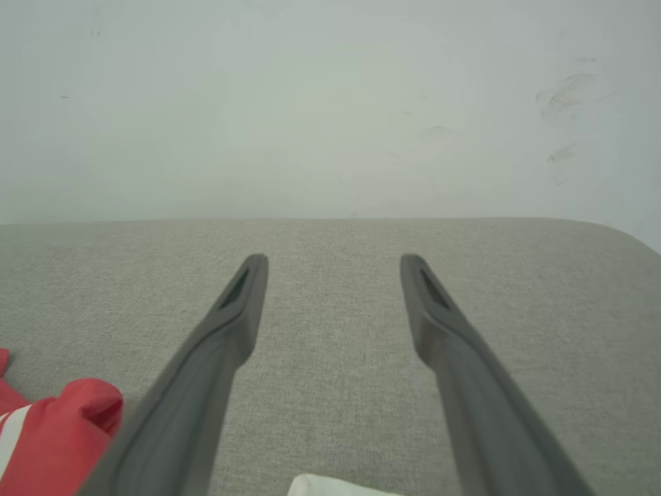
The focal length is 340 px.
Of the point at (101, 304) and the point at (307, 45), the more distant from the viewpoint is the point at (307, 45).
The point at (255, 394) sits 22 cm from the camera.
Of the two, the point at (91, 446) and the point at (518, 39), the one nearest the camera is the point at (91, 446).
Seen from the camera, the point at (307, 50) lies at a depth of 51 cm.
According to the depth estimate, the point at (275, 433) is 20 cm from the camera.
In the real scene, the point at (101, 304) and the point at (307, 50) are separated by 44 cm, point to point.
